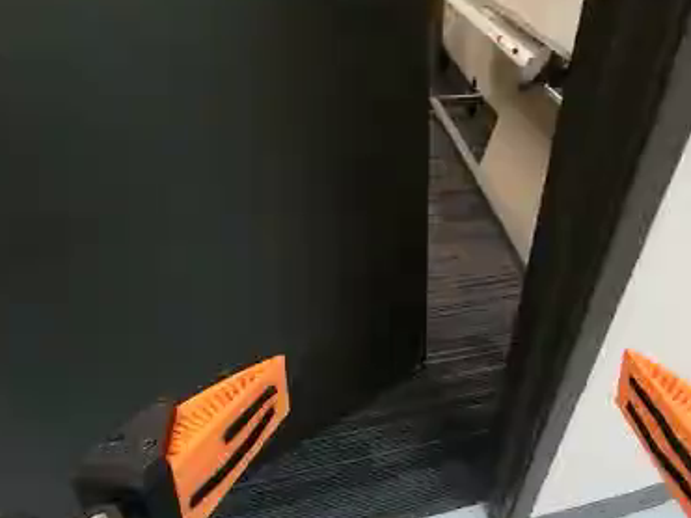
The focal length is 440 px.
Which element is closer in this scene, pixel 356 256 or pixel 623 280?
pixel 623 280

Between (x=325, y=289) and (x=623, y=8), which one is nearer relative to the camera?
(x=623, y=8)

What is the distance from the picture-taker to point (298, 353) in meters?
0.92

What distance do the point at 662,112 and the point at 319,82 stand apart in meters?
0.46

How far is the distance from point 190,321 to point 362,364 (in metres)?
0.42

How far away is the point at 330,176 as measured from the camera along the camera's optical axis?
2.383 ft

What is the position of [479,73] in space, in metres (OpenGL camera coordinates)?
(0.730, 1.020, -2.353)

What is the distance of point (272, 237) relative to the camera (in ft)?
2.43

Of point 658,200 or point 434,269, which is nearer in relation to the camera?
point 658,200

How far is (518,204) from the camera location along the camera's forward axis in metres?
1.50

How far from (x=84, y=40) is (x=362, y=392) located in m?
0.86

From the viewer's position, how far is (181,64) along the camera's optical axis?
0.55 meters

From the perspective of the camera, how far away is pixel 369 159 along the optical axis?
743 mm

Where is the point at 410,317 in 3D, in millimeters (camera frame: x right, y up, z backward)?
(154, -139, -1043)

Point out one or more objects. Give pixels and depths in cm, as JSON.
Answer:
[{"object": "door", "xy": [112, 79], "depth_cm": 53.6}]

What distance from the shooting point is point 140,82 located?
548 millimetres

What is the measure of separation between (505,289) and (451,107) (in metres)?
1.39

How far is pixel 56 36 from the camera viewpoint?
1.631 ft
